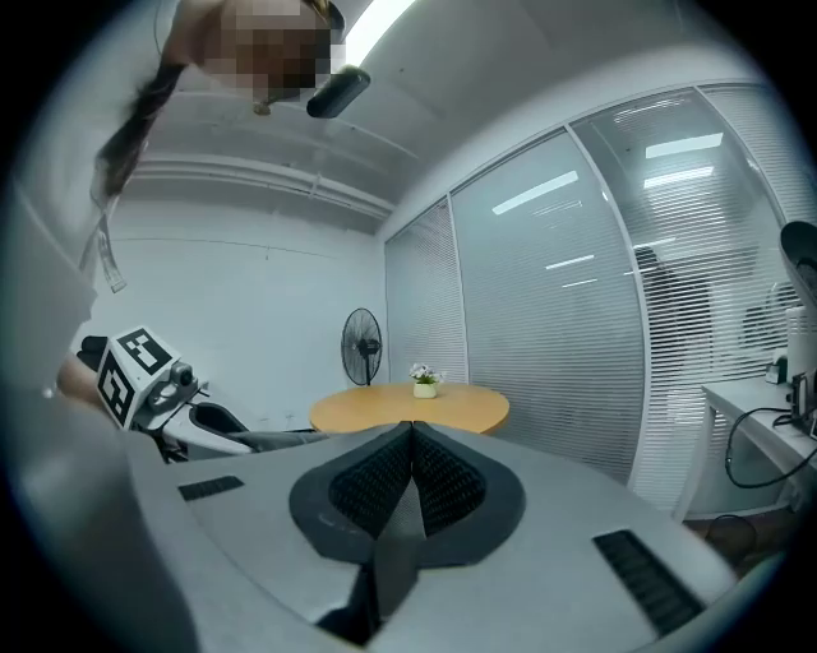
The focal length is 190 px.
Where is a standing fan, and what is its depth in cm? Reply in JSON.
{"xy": [363, 344], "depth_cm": 189.9}
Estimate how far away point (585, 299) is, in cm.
80.0
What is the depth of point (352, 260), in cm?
228.1
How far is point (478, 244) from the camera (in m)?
1.315
